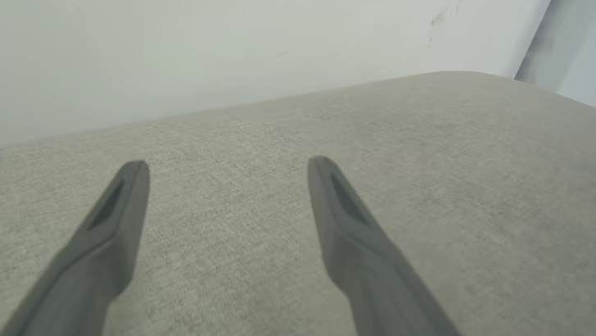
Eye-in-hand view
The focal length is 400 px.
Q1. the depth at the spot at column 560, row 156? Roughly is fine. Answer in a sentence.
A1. The camera is separated from the spot at column 560, row 156 by 320mm.

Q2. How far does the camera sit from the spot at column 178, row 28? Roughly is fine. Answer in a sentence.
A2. In camera coordinates, the spot at column 178, row 28 has a depth of 409mm.

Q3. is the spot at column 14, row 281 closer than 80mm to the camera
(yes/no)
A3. No.

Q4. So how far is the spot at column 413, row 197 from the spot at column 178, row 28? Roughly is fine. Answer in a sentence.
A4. The straight-line distance between the spot at column 413, row 197 and the spot at column 178, row 28 is 308mm.

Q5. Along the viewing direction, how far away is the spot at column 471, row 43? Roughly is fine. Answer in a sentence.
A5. Measured from the camera, the spot at column 471, row 43 is 852mm away.

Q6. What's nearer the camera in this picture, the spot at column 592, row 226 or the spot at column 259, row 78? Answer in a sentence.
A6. Between the spot at column 592, row 226 and the spot at column 259, row 78, the one that comes first in depth is the spot at column 592, row 226.

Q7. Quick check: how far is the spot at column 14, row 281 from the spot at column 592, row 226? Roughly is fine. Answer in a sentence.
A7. The estimated distance from the spot at column 592, row 226 to the spot at column 14, row 281 is 280mm.

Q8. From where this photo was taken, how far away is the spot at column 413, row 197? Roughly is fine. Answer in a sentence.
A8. Measured from the camera, the spot at column 413, row 197 is 230mm away.

